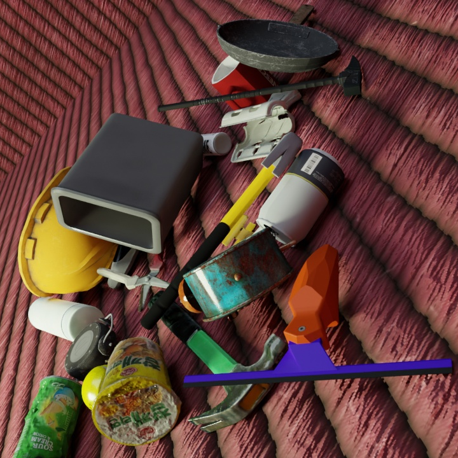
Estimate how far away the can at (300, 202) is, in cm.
72.0
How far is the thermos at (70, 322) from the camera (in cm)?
104.8
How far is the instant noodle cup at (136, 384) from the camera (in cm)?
71.1
